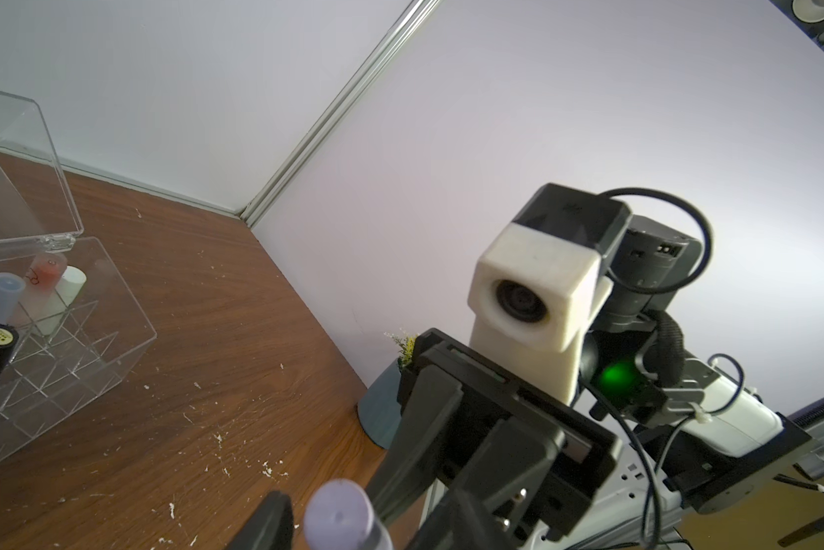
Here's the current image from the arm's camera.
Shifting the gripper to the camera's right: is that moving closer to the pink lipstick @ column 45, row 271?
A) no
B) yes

A

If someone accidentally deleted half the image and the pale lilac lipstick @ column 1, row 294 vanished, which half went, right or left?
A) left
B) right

A

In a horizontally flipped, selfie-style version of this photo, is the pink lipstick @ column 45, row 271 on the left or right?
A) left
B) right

B

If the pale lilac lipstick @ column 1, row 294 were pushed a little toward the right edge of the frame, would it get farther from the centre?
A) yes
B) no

B

